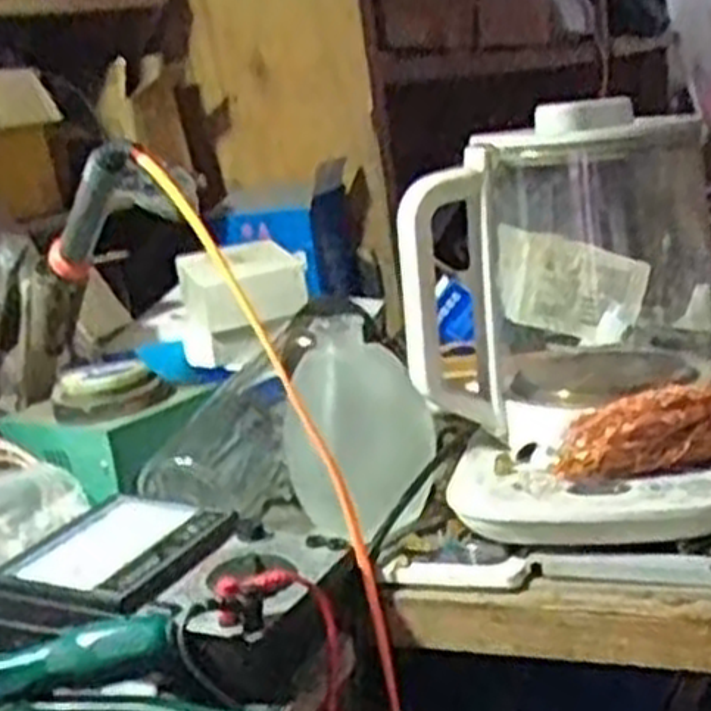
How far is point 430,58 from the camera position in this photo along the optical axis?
1.252 meters

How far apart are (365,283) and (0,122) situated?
386 millimetres

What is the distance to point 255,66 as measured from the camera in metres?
1.140

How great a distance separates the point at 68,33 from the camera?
100.5cm

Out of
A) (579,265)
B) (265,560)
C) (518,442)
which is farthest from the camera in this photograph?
(579,265)

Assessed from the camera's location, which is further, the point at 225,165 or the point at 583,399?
the point at 225,165

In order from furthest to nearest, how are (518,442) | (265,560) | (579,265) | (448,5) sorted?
(448,5)
(579,265)
(518,442)
(265,560)

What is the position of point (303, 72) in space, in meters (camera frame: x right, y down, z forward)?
(-0.051, -0.281, 1.116)

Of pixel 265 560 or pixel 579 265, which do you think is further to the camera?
pixel 579 265

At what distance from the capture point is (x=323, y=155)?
3.721ft

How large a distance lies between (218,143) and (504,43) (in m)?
0.393

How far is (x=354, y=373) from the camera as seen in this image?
2.165ft

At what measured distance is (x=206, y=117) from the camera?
1133 millimetres

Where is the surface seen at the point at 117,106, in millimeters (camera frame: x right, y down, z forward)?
(-224, -235, 1067)

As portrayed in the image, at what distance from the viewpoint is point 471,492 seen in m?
0.609

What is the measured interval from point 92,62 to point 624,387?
2.010 feet

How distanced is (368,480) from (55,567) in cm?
18.0

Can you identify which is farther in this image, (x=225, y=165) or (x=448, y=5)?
(x=448, y=5)

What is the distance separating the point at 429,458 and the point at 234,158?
1.829ft

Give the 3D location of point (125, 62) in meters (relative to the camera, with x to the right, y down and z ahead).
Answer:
(-0.215, -0.275, 1.061)

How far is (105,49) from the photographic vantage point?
1.039m

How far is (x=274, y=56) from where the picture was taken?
1123mm

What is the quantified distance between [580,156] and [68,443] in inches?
15.04
